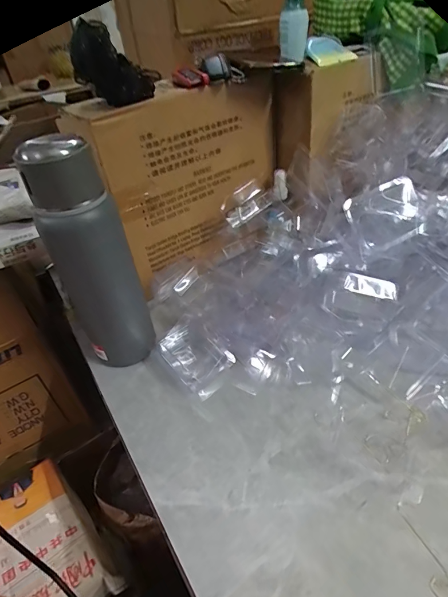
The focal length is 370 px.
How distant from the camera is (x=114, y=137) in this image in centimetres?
46.8

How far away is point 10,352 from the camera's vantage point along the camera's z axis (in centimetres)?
58.9

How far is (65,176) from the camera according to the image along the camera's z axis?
14.87 inches

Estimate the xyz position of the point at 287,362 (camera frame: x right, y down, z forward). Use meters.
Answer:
(0.079, 0.079, 0.450)

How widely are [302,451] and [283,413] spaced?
0.046 meters

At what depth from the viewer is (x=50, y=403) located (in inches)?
26.73

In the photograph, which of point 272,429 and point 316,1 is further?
point 316,1

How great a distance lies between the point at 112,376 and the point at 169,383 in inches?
3.27

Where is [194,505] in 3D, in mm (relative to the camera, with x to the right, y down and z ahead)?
(-28, 195, 345)

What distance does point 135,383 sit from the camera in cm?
46.3

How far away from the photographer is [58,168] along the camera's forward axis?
0.353m

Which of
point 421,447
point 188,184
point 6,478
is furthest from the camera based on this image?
point 6,478

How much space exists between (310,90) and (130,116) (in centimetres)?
24.3

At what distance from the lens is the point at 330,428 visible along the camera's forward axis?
38.4 centimetres

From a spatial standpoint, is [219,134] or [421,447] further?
[219,134]

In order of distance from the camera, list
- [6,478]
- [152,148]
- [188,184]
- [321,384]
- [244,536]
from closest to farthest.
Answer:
[244,536] < [321,384] < [152,148] < [188,184] < [6,478]

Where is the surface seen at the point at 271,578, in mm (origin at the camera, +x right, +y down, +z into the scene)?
(38, 225, 294)

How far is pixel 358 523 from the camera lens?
0.316 metres

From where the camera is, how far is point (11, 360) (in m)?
0.594

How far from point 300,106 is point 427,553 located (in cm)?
53.0

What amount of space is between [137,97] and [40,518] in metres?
0.671

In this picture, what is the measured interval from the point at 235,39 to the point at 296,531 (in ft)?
2.498

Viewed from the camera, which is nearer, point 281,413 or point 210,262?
point 281,413
